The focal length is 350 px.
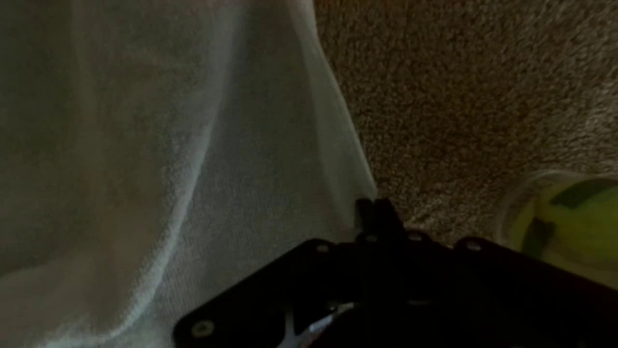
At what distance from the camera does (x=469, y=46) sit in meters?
0.168

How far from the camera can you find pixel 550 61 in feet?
0.559

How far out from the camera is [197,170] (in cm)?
16.7

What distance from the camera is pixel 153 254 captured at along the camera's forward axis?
16.9 cm

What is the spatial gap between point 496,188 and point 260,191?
0.411ft

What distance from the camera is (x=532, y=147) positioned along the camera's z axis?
183mm

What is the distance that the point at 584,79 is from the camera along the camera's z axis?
17.3 cm

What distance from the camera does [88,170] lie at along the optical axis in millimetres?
172

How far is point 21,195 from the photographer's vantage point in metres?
0.174

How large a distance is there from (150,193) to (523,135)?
0.186 metres

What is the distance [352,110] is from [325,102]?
16 mm

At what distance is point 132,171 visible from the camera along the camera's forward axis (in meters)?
0.164

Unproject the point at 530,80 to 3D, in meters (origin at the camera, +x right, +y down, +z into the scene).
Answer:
(0.107, -0.047, 0.173)

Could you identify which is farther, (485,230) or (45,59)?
(485,230)

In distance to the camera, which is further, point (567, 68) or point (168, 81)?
point (567, 68)

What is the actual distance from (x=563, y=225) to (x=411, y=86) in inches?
3.56

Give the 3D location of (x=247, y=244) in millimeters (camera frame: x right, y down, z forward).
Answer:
(-34, 36, 187)

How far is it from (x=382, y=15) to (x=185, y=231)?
14.1cm

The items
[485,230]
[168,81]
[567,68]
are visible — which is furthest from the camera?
[485,230]

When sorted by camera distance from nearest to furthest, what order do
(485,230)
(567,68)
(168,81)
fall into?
(168,81), (567,68), (485,230)

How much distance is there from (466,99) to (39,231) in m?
0.223

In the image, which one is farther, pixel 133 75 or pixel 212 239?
pixel 212 239

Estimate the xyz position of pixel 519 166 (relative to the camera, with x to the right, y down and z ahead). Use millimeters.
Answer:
(109, -6, 187)
